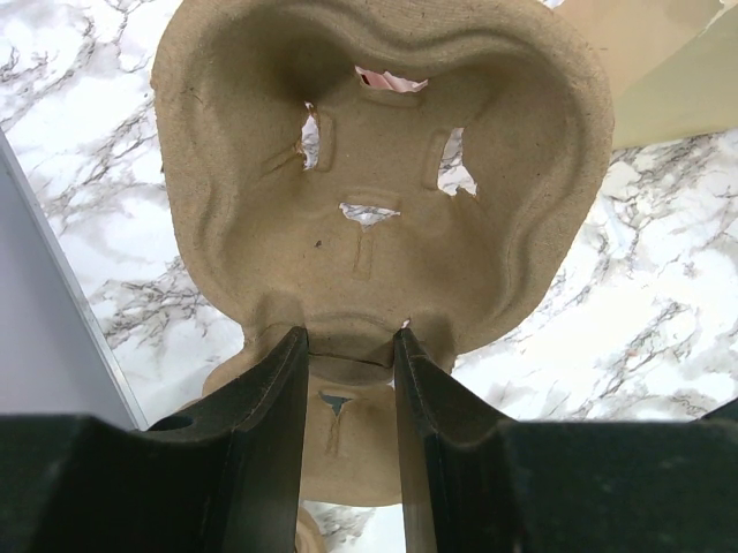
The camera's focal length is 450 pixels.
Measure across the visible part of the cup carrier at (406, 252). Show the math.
Actual span ≈ 10.4 cm
Edges: (180, 252), (566, 252)
Span in the image = 566 - 180 = 386 px
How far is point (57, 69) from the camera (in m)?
0.45
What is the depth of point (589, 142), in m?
0.10
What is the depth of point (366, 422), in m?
0.18
